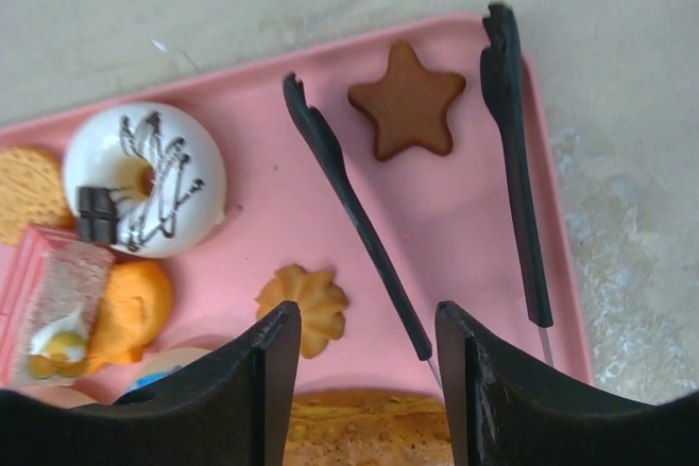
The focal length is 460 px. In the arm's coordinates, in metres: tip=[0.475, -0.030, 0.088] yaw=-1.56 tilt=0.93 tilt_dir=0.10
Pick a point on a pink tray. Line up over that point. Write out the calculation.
Pink tray: pixel (433, 199)
Where the gripper would land: (384, 299)
Error right in the picture ≈ 0.021 m
Error up in the picture ≈ 0.046 m
Picture right, in the arm's axes = (cos(yaw), sin(yaw)) = (cos(-1.56), sin(-1.56)) = (0.011, -1.000)
Picture up, in the arm's axes = (-sin(yaw), cos(yaw)) = (1.000, 0.011)
Move = error right × picture right + error up × picture up = 0.021 × (0.011, -1.000) + 0.046 × (1.000, 0.011) = (0.046, -0.020) m
New position = tip + move = (0.475, -0.030) + (0.046, -0.020) = (0.521, -0.050) m
Distance to move = √(0.046² + (-0.020)²) = 0.050 m
Lined up before moving (within 0.02 m)? 0.050 ≥ 0.02, so no
